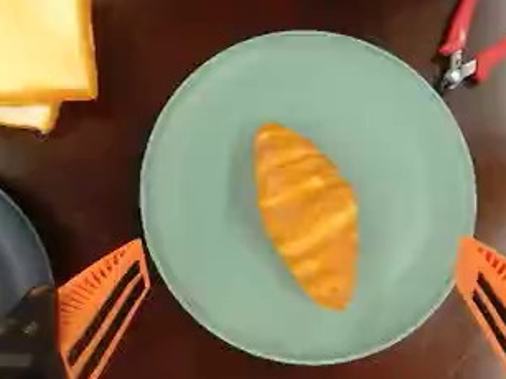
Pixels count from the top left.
### Should I tell someone to clear more table space for the green plate at 201,157 than for the croissant?
yes

### If a report wrongly lists one of the green plate at 201,157 or the croissant as the larger, which one does it list?
the croissant

